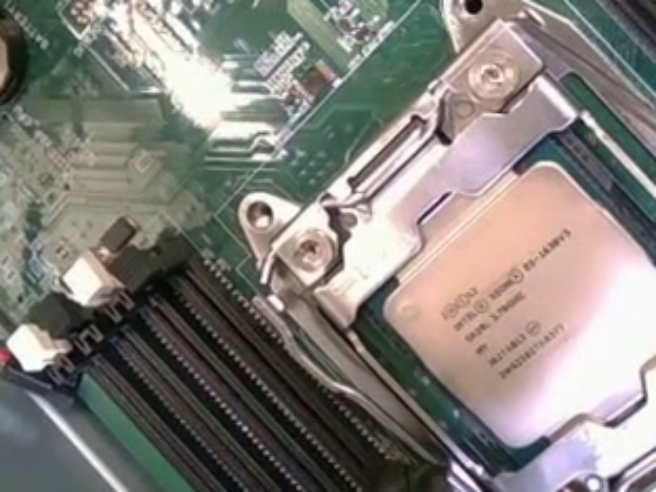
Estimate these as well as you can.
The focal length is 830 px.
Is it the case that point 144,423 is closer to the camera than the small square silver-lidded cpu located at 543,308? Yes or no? No.
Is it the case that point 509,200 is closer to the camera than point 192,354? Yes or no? Yes.
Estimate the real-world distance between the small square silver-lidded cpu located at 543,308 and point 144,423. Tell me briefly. My estimate is 0.088 m.
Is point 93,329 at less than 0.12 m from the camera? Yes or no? No.
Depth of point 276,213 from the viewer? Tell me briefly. Around 0.163 m.
